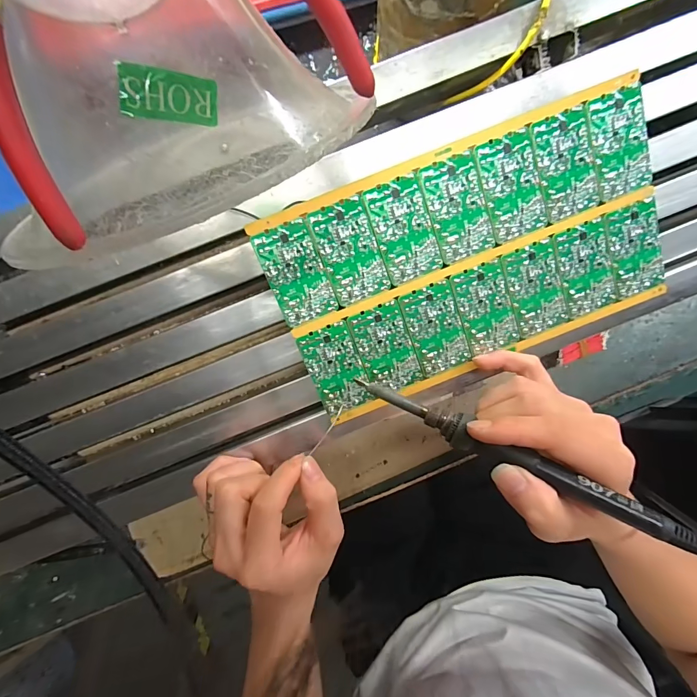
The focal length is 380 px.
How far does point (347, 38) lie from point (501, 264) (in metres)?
0.17

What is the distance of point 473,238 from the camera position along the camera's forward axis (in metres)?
0.25

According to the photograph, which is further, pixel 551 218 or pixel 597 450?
pixel 551 218

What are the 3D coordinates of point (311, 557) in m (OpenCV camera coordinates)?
(-0.024, 0.140, 0.251)

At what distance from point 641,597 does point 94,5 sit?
0.49 metres

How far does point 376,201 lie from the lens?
0.24 meters

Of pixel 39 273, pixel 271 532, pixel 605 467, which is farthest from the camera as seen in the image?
pixel 39 273

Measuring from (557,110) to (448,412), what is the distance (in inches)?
8.98

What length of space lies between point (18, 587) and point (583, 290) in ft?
1.73

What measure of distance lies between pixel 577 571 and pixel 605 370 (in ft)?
0.88

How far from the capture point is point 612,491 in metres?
0.19

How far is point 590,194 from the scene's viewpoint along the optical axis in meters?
0.25

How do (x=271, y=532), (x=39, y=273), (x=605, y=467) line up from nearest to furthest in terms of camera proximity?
1. (x=605, y=467)
2. (x=271, y=532)
3. (x=39, y=273)

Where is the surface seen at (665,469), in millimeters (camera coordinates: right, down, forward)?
(483, 183, 554)

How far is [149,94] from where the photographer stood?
4.84 inches

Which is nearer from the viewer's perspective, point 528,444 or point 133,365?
point 528,444

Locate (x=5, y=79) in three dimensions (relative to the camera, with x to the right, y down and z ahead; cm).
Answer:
(-9.2, -7.3, 10.6)

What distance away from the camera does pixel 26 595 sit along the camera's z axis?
332 mm

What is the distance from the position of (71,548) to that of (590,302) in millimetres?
466

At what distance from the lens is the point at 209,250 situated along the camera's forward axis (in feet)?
0.90

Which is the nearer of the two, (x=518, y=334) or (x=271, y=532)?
(x=271, y=532)

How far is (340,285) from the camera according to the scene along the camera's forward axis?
251mm

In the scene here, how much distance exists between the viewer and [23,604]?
0.33 meters
